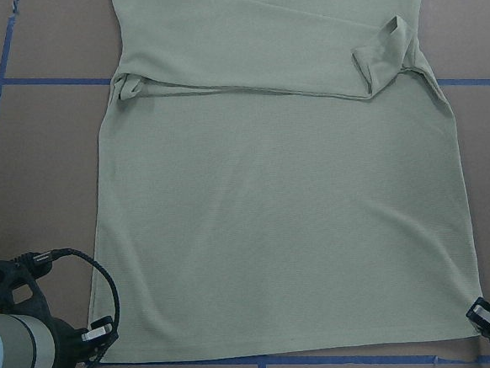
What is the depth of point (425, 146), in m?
0.863
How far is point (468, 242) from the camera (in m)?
0.805
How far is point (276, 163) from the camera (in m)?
0.853
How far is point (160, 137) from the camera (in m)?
0.864
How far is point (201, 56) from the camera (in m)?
0.905
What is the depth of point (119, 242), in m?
0.796
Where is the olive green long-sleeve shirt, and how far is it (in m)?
(316, 197), 0.835 m
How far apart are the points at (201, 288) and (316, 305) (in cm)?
15.4
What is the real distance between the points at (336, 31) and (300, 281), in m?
0.392
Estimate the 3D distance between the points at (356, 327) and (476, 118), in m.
0.360
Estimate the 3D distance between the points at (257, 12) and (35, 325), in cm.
57.5
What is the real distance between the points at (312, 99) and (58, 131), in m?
0.379
